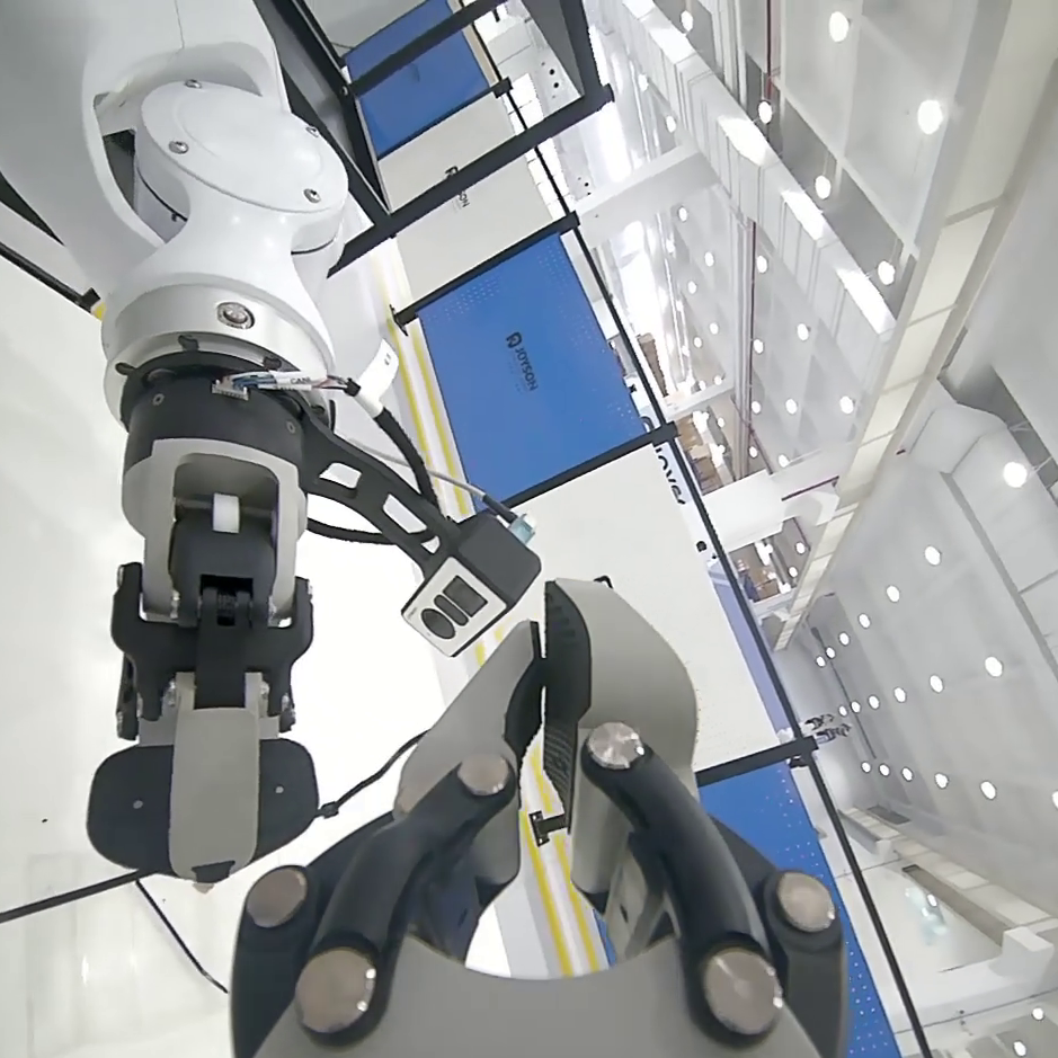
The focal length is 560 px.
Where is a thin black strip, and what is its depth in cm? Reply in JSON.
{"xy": [561, 224], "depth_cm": 170.8}
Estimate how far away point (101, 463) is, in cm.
34.6
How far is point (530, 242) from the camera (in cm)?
170.9
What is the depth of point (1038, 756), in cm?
369.2
